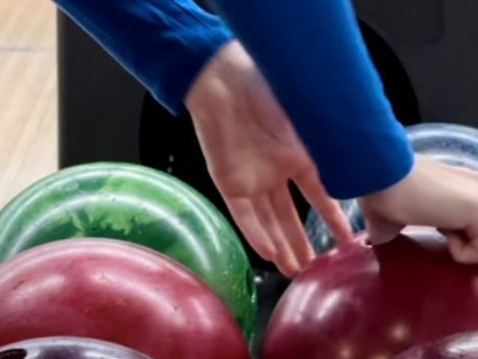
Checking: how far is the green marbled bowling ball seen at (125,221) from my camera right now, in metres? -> That's 1.67 metres.
